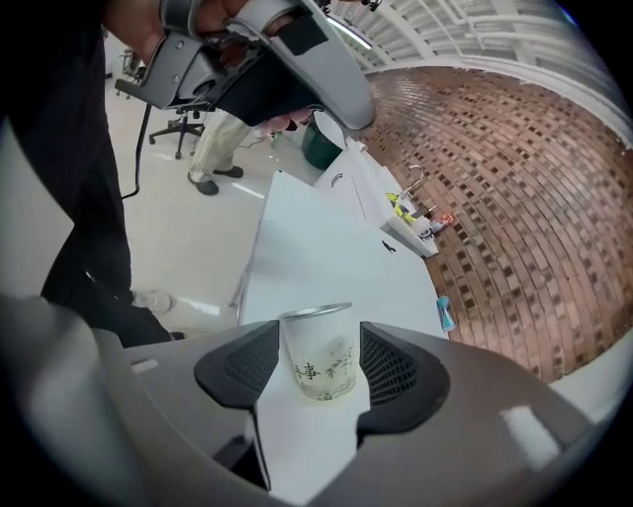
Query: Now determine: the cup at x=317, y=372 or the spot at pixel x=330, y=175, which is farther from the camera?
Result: The spot at pixel x=330, y=175
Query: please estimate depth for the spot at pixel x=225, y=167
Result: 1119 mm
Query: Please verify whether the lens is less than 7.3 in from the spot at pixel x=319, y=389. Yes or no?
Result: Yes
